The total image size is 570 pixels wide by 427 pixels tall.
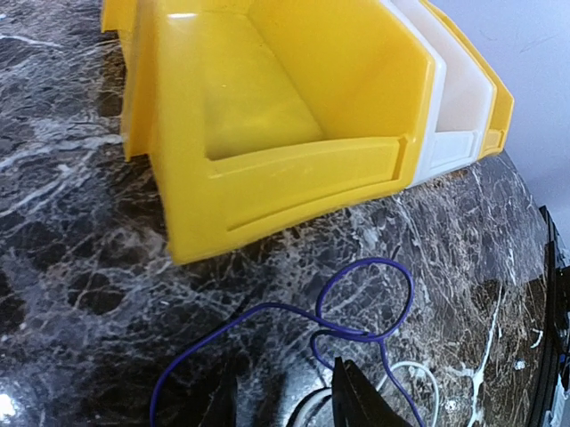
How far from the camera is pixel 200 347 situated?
0.321ft

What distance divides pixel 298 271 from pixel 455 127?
0.18m

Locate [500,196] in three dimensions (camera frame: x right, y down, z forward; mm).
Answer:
(268, -22, 299)

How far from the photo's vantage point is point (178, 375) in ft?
0.29

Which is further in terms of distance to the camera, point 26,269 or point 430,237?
point 430,237

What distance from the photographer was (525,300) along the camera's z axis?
23.6 cm

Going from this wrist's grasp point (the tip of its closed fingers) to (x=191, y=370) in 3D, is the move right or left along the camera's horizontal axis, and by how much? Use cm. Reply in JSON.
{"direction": "left", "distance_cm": 3.2}

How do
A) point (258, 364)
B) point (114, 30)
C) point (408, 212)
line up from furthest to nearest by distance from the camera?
point (408, 212)
point (114, 30)
point (258, 364)

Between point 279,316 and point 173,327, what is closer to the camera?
point 173,327

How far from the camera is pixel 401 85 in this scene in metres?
0.12

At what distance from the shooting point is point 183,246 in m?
0.08

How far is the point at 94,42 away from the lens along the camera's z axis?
0.421 ft

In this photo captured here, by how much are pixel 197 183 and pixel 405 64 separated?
0.11 meters

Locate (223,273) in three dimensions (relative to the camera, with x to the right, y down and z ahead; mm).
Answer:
(-21, 22, 114)

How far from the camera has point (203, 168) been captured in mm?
71

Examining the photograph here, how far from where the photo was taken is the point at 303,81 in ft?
0.56

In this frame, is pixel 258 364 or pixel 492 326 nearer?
pixel 258 364

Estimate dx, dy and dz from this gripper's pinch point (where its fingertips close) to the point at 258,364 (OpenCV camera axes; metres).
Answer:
(-0.009, 0.002, 0.012)

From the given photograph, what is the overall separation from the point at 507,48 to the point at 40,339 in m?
0.66

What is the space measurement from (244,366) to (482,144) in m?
0.23

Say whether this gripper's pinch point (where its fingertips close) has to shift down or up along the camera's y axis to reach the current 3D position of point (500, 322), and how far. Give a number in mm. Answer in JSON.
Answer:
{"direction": "down", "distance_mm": 34}

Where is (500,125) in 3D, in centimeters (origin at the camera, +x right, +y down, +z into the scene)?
(24.8, -9.9, 26.6)

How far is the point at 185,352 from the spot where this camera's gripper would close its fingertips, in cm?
3.5

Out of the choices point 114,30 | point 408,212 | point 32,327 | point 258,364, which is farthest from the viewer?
point 408,212

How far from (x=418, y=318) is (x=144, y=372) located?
139 mm

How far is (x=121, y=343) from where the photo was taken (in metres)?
0.09

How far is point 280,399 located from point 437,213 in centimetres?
16.9
